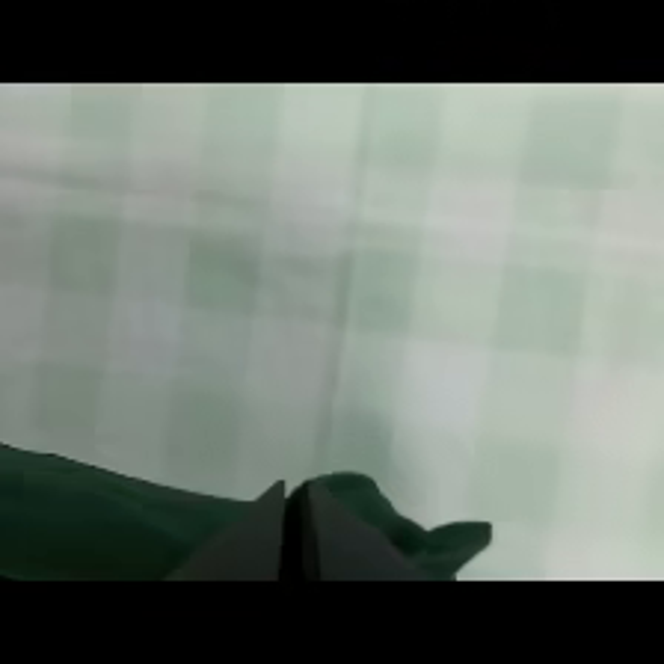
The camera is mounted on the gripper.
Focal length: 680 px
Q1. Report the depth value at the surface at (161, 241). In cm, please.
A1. 37.0 centimetres

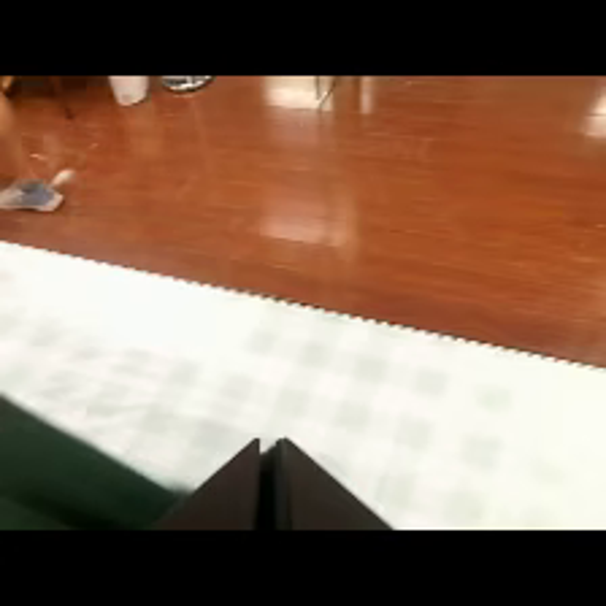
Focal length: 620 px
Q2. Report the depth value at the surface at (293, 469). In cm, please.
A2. 16.8 centimetres

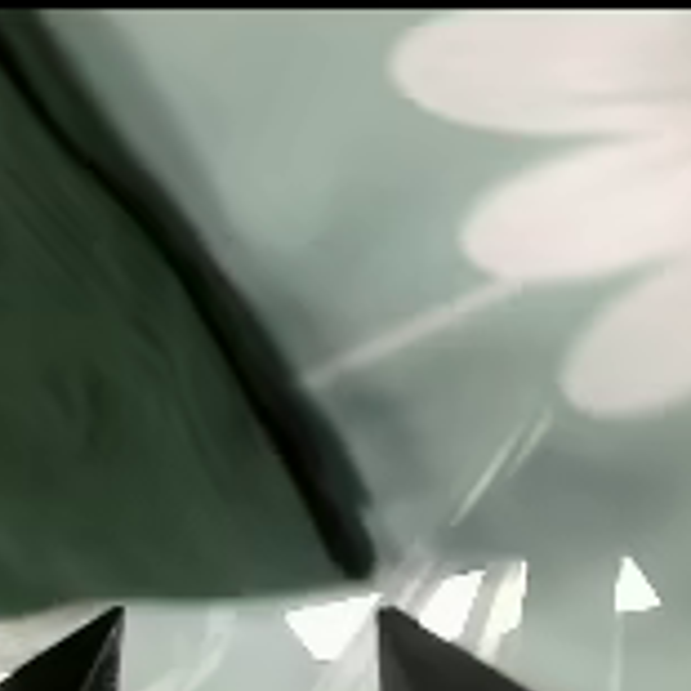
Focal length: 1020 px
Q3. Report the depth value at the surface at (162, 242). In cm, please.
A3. 17.4 centimetres

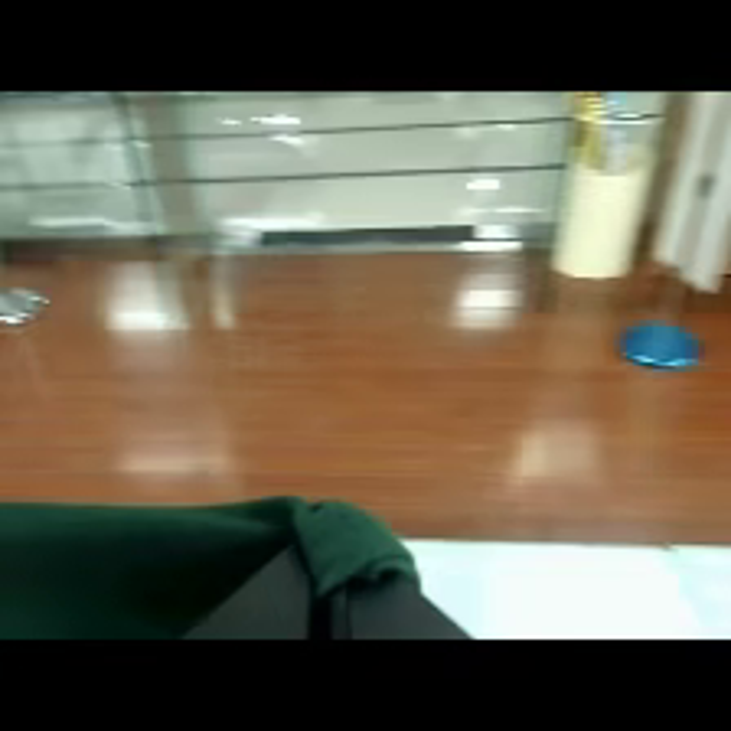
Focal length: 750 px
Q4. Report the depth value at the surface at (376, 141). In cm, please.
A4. 115.2 centimetres

